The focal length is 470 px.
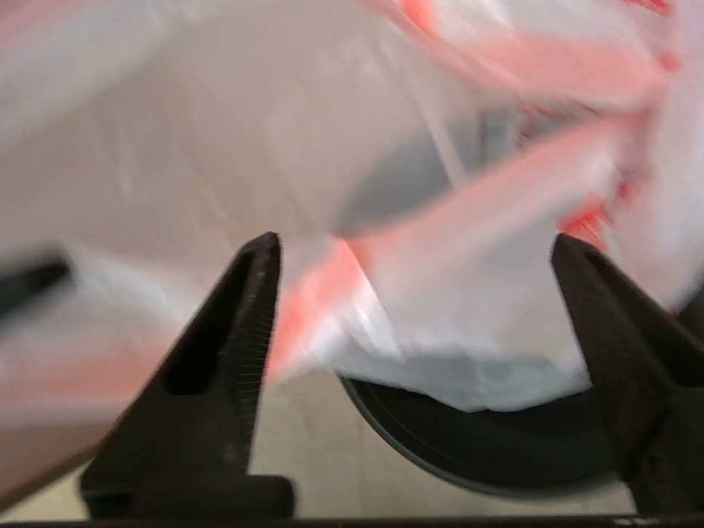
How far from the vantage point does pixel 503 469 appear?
0.334m

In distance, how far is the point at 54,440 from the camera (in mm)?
621

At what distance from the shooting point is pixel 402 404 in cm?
38.1

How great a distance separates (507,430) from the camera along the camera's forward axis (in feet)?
1.221

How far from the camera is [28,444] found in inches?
23.63

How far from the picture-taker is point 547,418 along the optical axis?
371 millimetres

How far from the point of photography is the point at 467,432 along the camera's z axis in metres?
0.371

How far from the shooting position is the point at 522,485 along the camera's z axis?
0.316m
